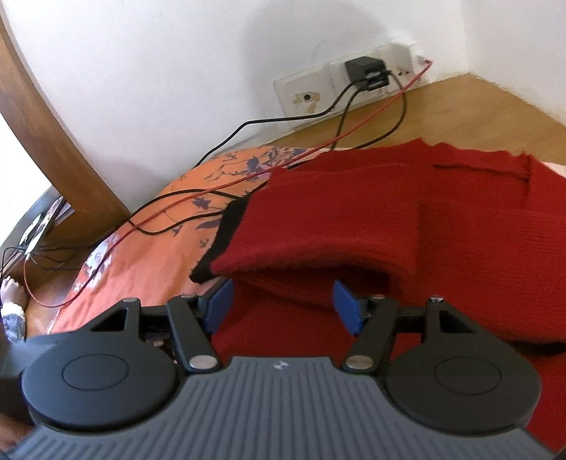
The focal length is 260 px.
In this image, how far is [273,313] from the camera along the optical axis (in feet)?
0.711

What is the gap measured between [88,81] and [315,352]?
0.473 meters

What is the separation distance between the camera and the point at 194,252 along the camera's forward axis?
322 millimetres

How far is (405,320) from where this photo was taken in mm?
86

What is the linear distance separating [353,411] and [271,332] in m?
0.174

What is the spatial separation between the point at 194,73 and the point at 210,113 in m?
0.074

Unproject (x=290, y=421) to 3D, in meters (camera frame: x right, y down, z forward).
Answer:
(0.002, 0.037, 0.040)

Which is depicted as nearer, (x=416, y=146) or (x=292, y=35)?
(x=416, y=146)

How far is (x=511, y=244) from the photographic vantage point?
169mm

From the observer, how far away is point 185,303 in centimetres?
9.0

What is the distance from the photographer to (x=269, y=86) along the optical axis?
15.18 inches

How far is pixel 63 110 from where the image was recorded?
1.011 feet

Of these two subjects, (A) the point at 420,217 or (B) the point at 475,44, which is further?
(B) the point at 475,44

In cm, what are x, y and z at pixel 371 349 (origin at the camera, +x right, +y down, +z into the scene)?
(2.4, 3.4, 6.2)

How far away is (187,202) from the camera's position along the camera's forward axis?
0.382m

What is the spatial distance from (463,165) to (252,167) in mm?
279

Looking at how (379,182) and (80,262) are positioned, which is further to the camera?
(80,262)

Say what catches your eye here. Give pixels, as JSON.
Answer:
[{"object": "wooden post", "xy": [53, 142]}, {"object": "red sweater", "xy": [407, 226]}]
